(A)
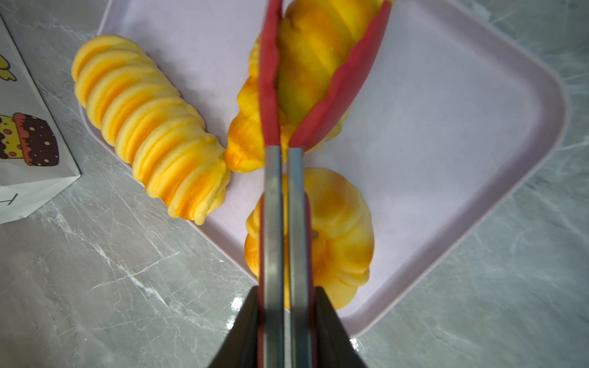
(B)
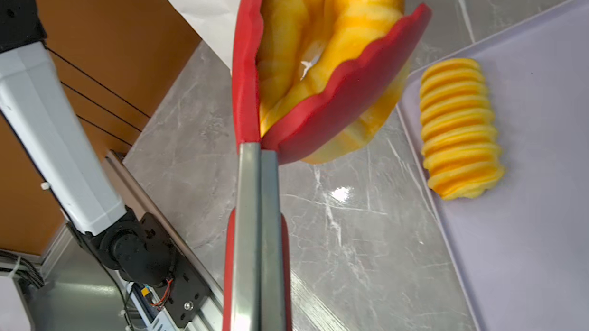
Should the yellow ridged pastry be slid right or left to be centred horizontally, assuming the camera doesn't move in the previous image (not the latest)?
right

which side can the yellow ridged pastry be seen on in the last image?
right

